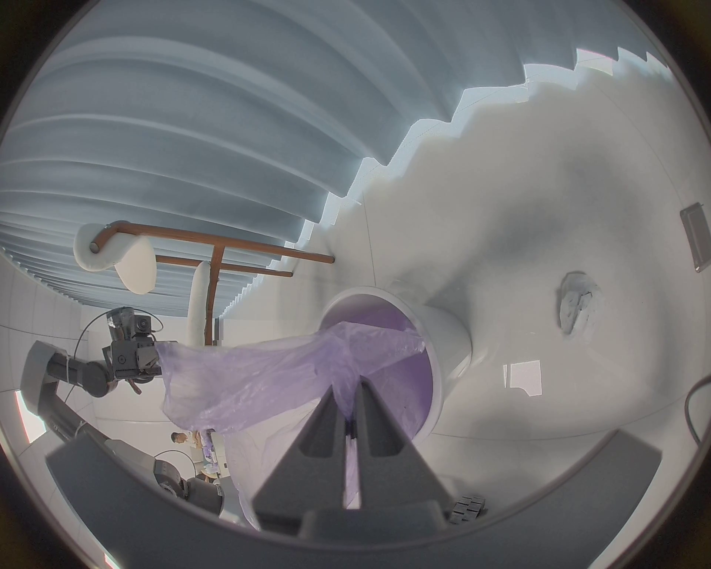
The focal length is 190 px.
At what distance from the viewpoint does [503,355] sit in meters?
0.292

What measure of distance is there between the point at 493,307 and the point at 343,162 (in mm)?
593

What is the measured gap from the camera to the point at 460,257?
379mm

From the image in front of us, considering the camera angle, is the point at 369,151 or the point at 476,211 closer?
the point at 476,211

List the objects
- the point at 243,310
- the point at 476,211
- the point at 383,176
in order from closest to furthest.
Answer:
1. the point at 476,211
2. the point at 383,176
3. the point at 243,310

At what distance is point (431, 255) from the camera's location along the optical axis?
43.1cm

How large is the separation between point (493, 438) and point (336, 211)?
0.836 meters

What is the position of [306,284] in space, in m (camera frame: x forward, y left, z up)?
(0.831, 0.212, 0.002)

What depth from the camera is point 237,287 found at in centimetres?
153.0

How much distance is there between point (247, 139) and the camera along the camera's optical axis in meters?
0.373

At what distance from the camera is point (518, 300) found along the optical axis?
0.937ft

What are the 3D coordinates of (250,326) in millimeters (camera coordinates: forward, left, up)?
(1374, 812, -330)

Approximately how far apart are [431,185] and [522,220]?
24.1 centimetres

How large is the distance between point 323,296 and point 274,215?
1.365 ft

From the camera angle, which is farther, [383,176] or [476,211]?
[383,176]

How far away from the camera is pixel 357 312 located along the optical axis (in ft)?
1.040

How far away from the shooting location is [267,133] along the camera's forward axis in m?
0.392

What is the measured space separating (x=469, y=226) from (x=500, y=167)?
155 millimetres

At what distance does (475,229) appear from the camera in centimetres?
35.7

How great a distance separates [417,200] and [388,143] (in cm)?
19.4

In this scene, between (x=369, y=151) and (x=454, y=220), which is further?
(x=369, y=151)

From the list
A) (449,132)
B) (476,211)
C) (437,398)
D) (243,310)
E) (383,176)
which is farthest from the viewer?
(243,310)

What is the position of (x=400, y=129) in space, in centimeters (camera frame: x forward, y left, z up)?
(45.6, -13.5, 45.1)
